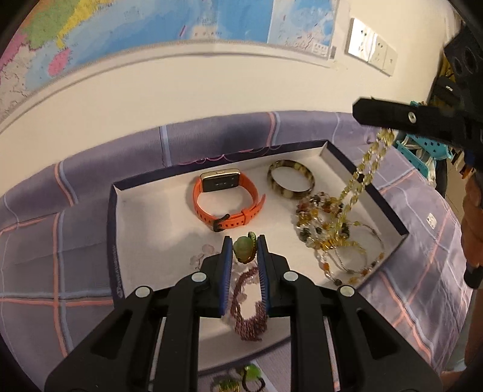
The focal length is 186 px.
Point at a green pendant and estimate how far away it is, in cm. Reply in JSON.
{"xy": [243, 247], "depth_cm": 11.7}
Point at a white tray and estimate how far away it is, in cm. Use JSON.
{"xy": [145, 228], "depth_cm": 16.2}
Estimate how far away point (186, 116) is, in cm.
23.3
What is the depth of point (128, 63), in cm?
14.4
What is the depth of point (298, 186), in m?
0.223
